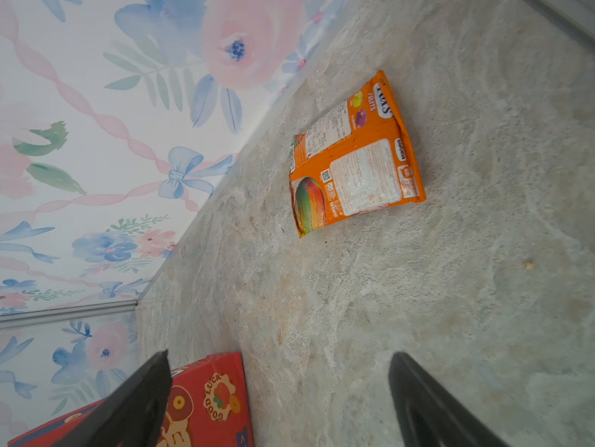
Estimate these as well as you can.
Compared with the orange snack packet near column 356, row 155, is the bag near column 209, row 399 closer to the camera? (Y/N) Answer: N
